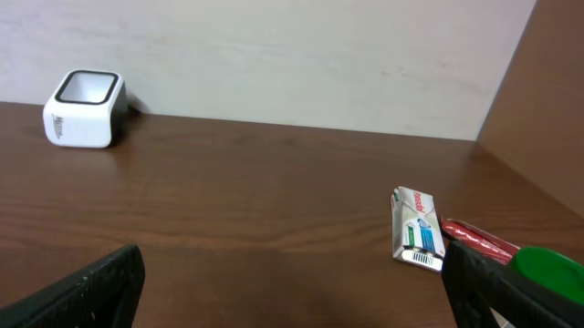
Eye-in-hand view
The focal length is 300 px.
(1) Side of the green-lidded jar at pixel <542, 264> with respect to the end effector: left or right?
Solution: It's right for the green-lidded jar at pixel <542, 264>.
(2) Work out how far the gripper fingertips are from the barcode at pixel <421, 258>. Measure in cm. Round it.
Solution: Estimated at 27 cm.
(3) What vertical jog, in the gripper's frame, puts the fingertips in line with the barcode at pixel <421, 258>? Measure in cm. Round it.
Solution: The gripper should go 16 cm down.
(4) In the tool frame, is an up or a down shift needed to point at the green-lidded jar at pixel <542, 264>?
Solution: The gripper should go down.
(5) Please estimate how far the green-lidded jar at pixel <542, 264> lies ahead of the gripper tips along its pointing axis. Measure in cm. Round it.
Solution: 11 cm forward.
